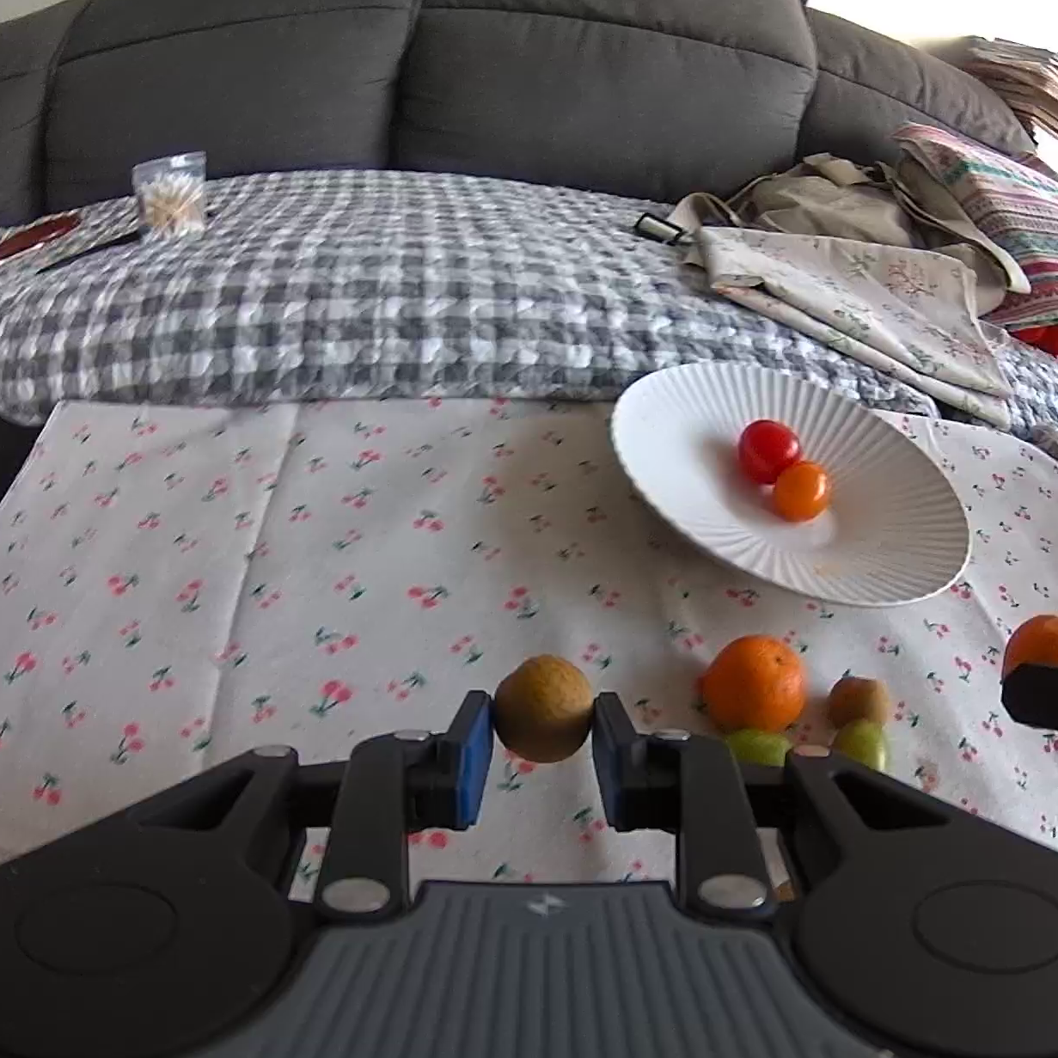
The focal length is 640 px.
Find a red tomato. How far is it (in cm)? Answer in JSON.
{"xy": [769, 449], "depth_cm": 35.8}
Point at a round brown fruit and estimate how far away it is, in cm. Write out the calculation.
Position in the image: (544, 707)
Edges: (532, 762), (552, 655)
Apparent size = sqrt((552 - 532)^2 + (762 - 655)^2) = 109 px
Physical size ≈ 2.6 cm
Distance = focal length * physical size / apparent size = 640 * 2.6 / 109 = 15.3 cm
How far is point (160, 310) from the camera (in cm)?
36.5
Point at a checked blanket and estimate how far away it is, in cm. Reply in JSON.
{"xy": [381, 289], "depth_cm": 40.3}
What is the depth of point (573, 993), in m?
0.047
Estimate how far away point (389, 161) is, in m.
0.772
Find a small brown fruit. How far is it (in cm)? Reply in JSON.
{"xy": [859, 701], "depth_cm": 24.7}
